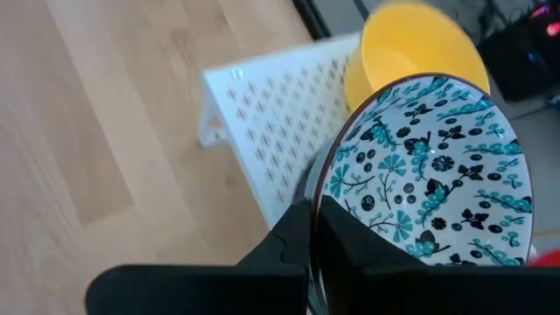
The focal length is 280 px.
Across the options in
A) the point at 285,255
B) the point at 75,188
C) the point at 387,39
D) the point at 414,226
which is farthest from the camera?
the point at 75,188

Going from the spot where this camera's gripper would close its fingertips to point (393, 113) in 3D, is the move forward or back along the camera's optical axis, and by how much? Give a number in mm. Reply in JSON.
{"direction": "forward", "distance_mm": 40}

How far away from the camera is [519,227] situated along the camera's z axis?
0.497 ft

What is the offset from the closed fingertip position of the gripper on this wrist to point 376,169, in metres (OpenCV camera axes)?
(0.044, -0.013, 0.054)

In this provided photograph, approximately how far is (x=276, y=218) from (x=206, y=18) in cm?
30.0

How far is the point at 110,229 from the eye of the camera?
0.897 feet

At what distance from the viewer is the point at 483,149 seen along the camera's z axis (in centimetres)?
15.9

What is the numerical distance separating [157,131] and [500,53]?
230.9cm

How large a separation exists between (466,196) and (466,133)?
38mm

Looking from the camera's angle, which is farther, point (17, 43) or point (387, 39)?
point (17, 43)

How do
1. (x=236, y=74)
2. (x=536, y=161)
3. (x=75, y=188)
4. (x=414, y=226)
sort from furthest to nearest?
(x=536, y=161) → (x=75, y=188) → (x=236, y=74) → (x=414, y=226)

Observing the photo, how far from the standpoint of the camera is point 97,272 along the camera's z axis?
262 mm

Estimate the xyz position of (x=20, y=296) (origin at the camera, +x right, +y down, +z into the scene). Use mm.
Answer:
(-222, 117, 240)

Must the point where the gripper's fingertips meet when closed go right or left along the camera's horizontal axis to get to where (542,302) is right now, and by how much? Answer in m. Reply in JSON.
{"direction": "right", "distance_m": 0.022}

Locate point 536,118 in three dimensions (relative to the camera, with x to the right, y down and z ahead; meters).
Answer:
(1.837, -0.290, 2.016)

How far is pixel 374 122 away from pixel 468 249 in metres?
0.093

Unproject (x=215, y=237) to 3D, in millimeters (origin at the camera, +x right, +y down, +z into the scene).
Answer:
(-70, 84, 303)

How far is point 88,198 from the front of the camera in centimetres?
27.4

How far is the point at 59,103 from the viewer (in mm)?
287

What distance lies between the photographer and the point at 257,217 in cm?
32.3

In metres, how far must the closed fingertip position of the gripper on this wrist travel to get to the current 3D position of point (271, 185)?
0.086

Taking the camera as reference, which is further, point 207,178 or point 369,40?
point 207,178

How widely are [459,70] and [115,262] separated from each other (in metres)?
0.352

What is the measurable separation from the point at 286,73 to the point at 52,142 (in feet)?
0.792

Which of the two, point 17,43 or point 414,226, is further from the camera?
point 17,43

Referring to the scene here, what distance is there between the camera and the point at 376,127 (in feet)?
0.498

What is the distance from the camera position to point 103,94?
11.91 inches
